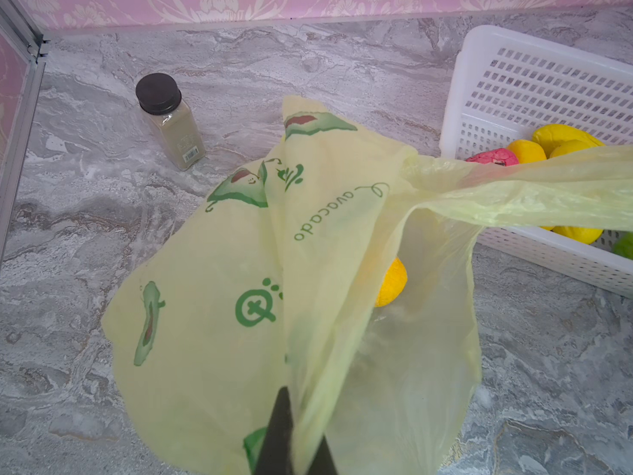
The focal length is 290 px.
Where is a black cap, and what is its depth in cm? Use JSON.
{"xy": [157, 89], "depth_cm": 30.1}
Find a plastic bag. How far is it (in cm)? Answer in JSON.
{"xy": [291, 230], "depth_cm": 12.5}
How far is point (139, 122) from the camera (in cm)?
41.4
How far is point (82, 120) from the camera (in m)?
0.410
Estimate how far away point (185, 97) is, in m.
0.434
